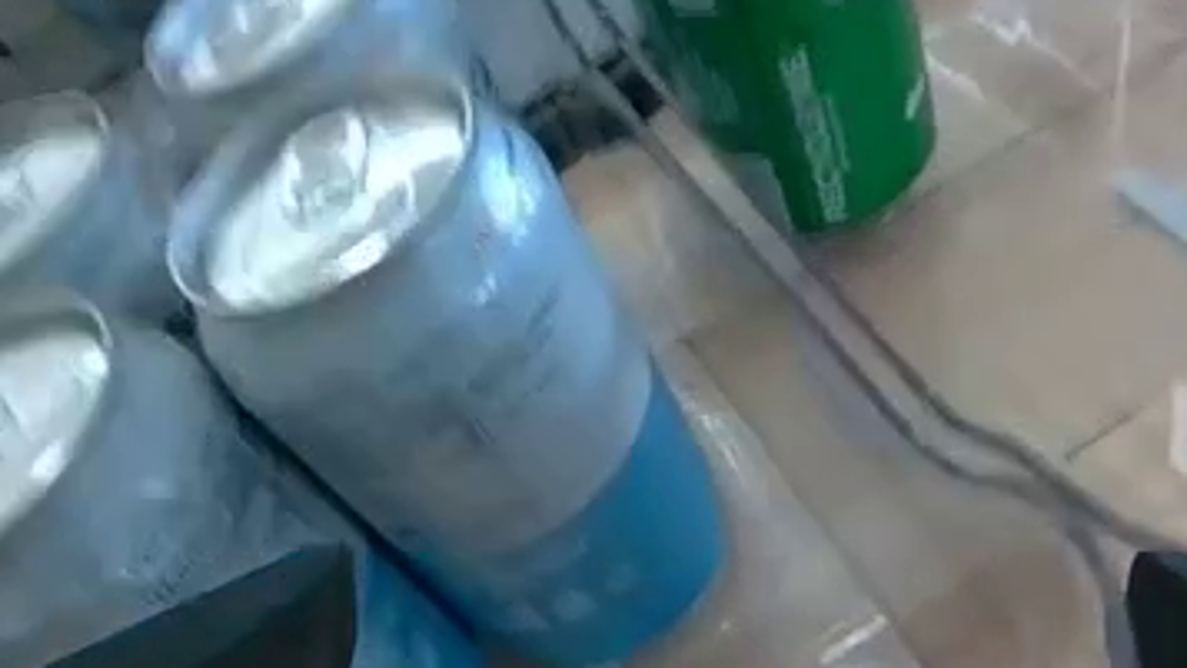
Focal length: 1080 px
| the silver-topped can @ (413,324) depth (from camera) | 17 centimeters |
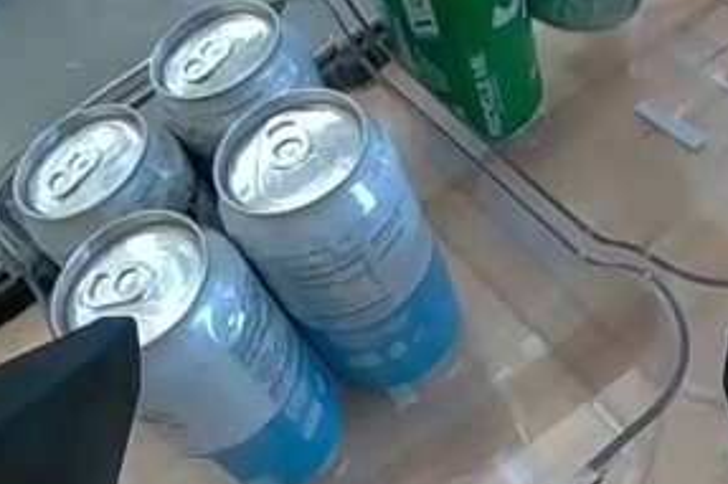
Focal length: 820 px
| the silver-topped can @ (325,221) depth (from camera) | 27 centimeters |
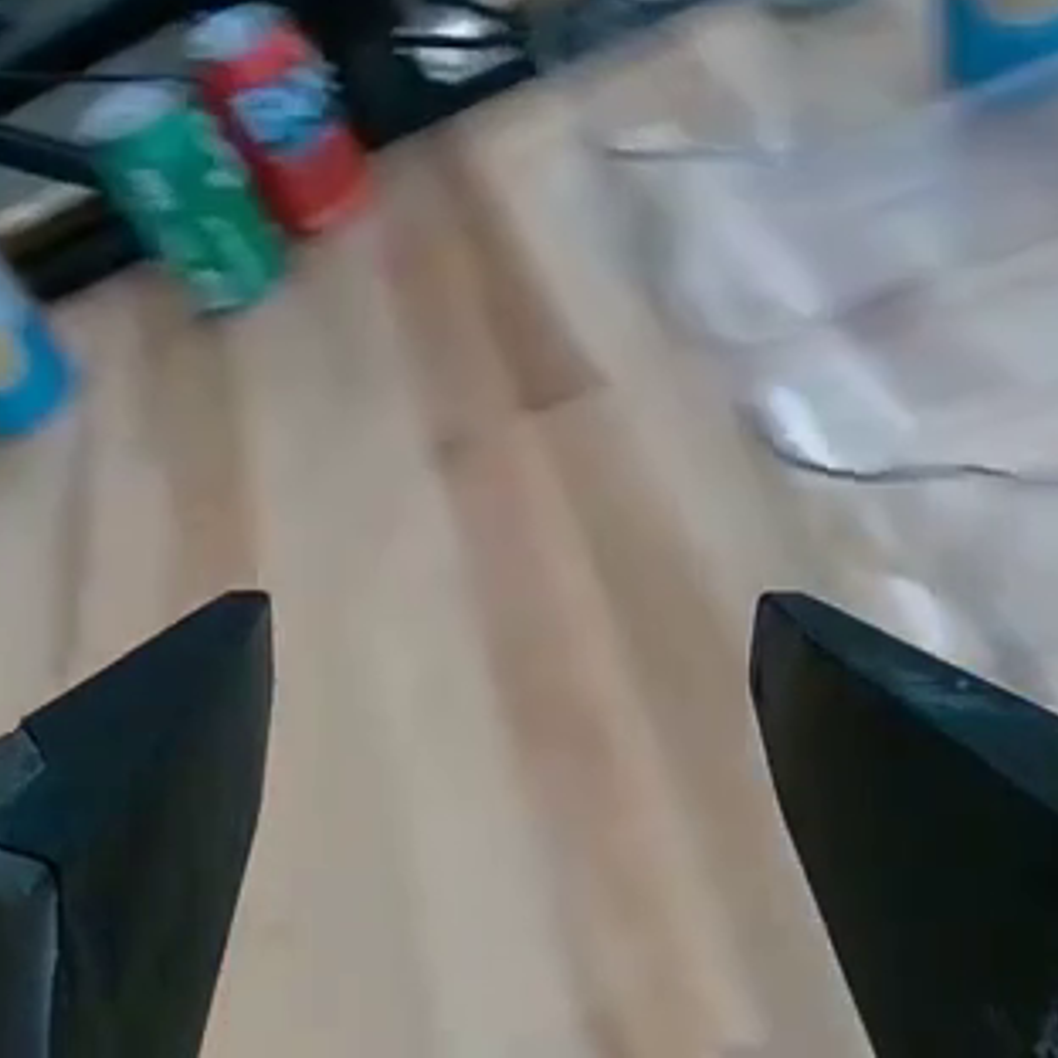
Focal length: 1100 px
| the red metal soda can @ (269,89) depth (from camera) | 59 centimeters |
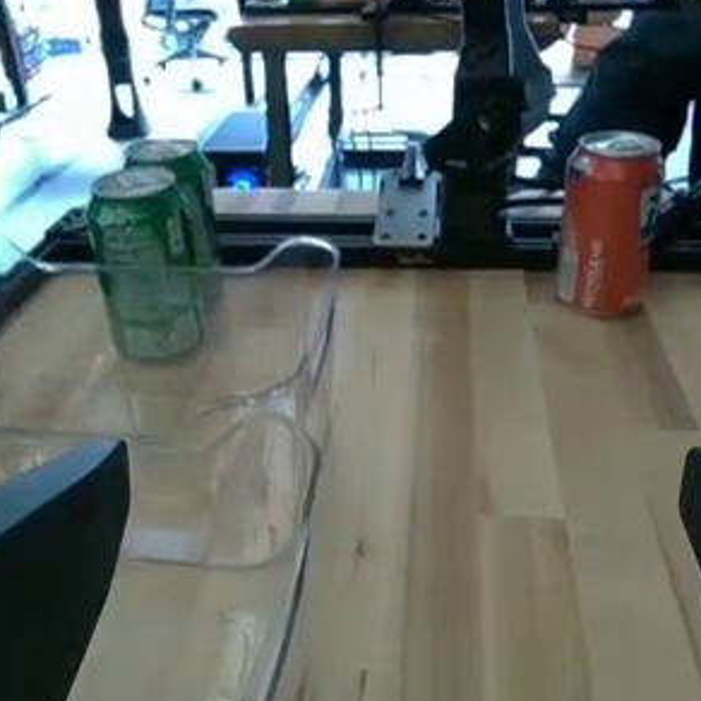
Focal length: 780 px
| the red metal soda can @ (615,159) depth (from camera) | 52 centimeters |
